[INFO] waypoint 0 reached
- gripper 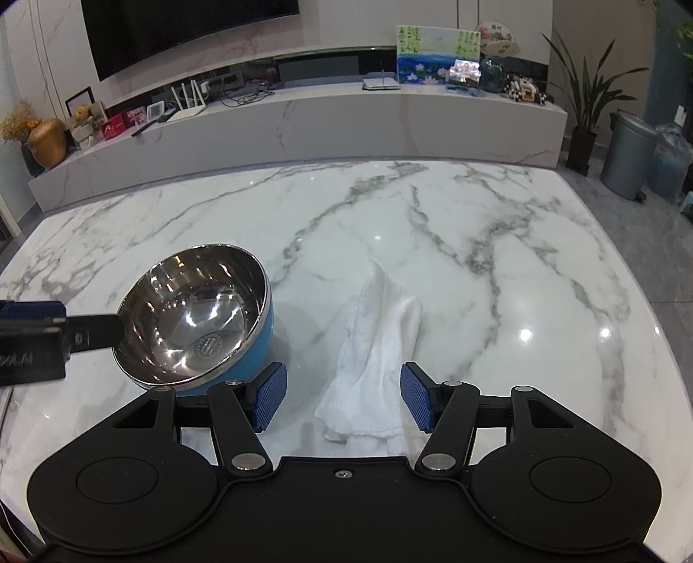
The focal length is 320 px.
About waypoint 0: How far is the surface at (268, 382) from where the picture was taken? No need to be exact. 11 cm
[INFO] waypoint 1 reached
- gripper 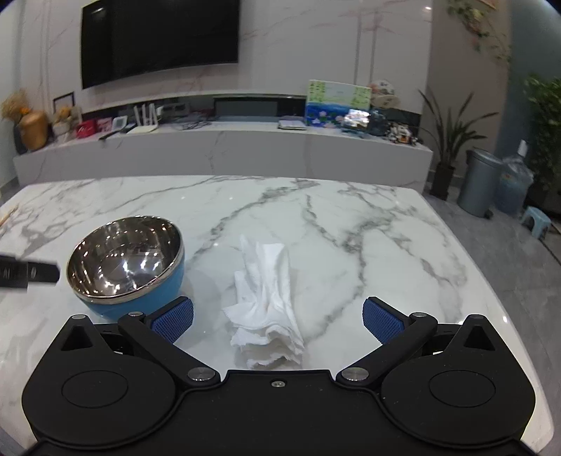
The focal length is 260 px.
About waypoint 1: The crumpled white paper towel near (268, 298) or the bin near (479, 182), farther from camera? The bin
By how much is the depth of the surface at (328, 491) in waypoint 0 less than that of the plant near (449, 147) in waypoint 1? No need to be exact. 128 cm
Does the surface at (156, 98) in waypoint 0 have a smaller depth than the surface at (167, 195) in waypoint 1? No
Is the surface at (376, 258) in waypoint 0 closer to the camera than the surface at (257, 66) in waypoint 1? Yes
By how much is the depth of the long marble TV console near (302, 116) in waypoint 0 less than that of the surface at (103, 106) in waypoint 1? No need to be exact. 22 cm
